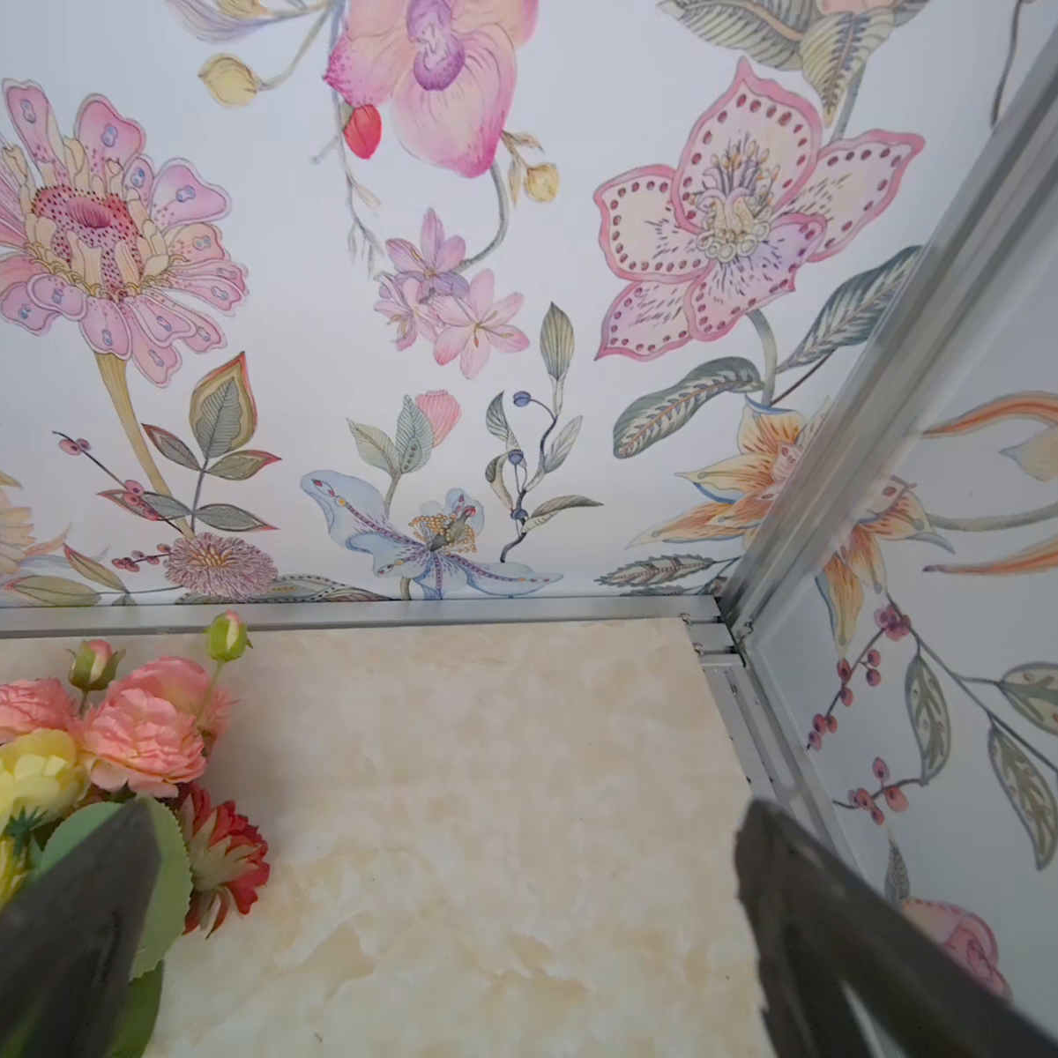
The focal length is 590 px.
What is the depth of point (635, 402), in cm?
41.0
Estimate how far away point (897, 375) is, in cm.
38.7
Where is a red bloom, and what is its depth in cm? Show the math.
Pixel: (227, 846)
Edge pixels: (190, 861), (264, 855)
Size in pixels = √((264 - 190)² + (861 - 855)²) = 74 px
Real size ≈ 4.1 cm
Depth = focal length · real size / size in pixels = 590 · 4.1 / 74 = 32.7 cm
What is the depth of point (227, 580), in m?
0.50
